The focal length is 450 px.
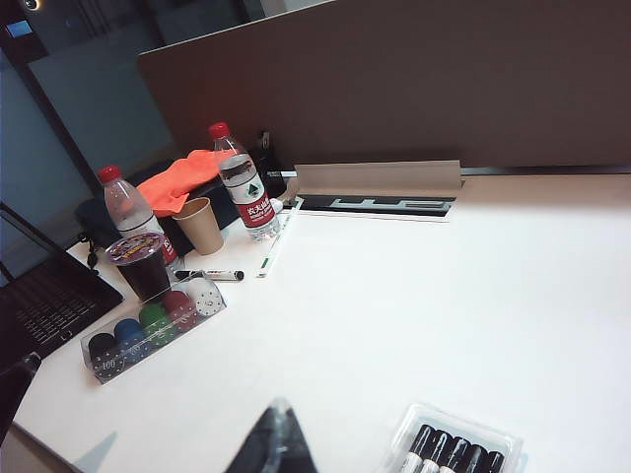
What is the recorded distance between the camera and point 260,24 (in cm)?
83.3

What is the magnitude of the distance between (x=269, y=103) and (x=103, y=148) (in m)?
2.44

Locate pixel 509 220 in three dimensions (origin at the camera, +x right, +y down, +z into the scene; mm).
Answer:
(282, -22, 675)

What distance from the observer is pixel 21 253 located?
2.44 meters

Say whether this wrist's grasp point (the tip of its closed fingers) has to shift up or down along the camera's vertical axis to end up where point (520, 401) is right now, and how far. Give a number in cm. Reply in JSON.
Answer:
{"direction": "down", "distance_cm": 12.3}

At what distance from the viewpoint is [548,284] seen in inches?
21.53

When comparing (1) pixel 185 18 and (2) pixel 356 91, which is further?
(1) pixel 185 18

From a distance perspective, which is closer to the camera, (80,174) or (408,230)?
(408,230)

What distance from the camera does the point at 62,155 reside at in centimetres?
278.5

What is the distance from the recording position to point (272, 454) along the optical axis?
9.2 centimetres

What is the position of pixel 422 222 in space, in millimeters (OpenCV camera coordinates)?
(168, -21, 745)

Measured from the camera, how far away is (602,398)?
1.349ft

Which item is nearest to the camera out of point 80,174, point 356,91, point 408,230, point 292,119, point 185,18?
point 408,230

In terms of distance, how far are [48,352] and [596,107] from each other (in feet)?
3.04

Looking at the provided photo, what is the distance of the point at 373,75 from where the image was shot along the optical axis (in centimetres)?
78.3

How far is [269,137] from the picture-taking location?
100.3 centimetres

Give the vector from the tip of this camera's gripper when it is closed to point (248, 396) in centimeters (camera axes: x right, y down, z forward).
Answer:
(-7.8, 15.7, 44.4)

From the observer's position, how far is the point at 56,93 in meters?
2.72

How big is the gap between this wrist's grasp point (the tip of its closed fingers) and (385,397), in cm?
41.7

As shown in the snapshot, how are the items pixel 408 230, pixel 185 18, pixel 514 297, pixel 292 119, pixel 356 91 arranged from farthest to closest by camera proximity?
pixel 185 18 > pixel 292 119 > pixel 356 91 > pixel 408 230 > pixel 514 297

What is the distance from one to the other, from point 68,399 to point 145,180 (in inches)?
22.64

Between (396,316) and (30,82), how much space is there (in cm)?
286.6

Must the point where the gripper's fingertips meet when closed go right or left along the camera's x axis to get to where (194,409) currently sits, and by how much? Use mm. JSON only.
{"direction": "left", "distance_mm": 145}

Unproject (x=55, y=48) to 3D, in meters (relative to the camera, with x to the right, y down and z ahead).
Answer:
(-1.595, -1.121, 2.700)

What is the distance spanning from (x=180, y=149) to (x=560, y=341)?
1.03 m

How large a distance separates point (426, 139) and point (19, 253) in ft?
8.05

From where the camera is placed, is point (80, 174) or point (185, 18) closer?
point (80, 174)
